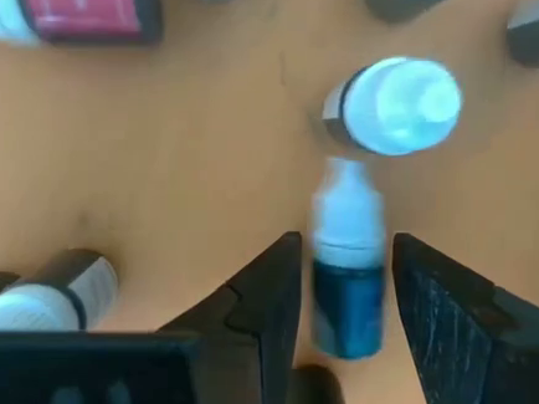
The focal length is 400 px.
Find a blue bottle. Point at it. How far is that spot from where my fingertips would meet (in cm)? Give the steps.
Where the fingertips would meet: pixel (344, 263), depth ≈ 10.9 cm
Blue bottle: pixel (349, 238), depth ≈ 9.8 cm
Ahead = object depth - fingertip depth = 9.8 - 10.9 = -1.1 cm
Right of the fingertips ≈ 0.0 cm
Down from the fingertips ≈ -0.8 cm
Total distance = sqrt(ahead^2 + right^2 + down^2) = sqrt((-1.1)^2 + 0.0^2 + (-0.8)^2) = 1.4 cm
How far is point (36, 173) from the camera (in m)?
0.097
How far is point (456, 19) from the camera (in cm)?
10.2
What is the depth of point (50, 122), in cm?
9.6
